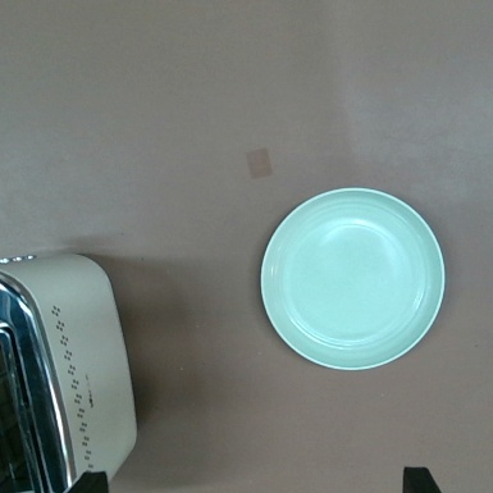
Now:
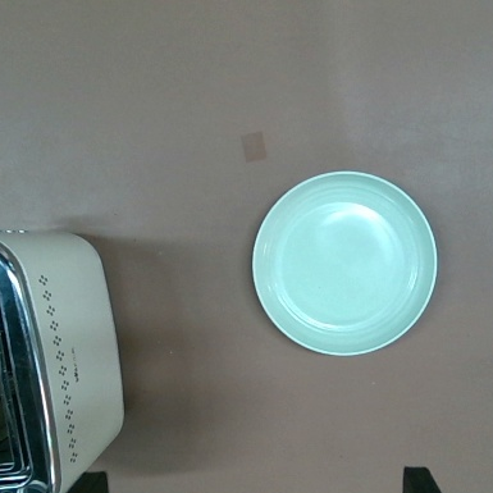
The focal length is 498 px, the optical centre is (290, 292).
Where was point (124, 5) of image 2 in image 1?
[126, 23]
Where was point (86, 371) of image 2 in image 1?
[100, 397]
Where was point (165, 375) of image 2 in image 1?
[176, 392]
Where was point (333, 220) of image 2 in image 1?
[340, 236]
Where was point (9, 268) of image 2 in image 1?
[21, 301]
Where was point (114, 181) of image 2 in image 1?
[120, 200]
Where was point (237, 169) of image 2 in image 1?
[243, 186]
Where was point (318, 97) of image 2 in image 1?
[323, 113]
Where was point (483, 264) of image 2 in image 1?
[490, 276]
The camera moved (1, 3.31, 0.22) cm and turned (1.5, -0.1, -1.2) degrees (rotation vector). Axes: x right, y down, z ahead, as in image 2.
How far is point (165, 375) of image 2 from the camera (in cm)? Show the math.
Same point in image 1: (176, 392)
Lens distortion: small
Corrected for the turn = (176, 392) rotated by (-1.5, 0.1, 1.2) degrees = (174, 403)
Shift in y = 403 − 375 = 28 px
Pixels from centre = 403 − 292 = 111 px
Depth = (focal length × move down − pixels from centre × move ahead) ÷ shift = (498 × 3.31 − 111 × 0.22) ÷ 28 = (1648.38 − 24.42) ÷ 28 = 1623.96 ÷ 28 = 58.0 cm
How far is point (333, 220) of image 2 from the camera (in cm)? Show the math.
Same point in image 1: (340, 236)
Lens distortion: small
Corrected for the turn = (340, 236) rotated by (-1.5, 0.1, 1.2) degrees = (342, 250)
Shift in y = 250 − 220 = 30 px
Pixels from centre = 250 − 292 = -42 px
Depth = (focal length × move down − pixels from centre × move ahead) ÷ shift = (498 × 3.31 − (-42) × 0.22) ÷ 30 = (1648.38 − (-9.24)) ÷ 30 = 1657.62 ÷ 30 = 55.3 cm
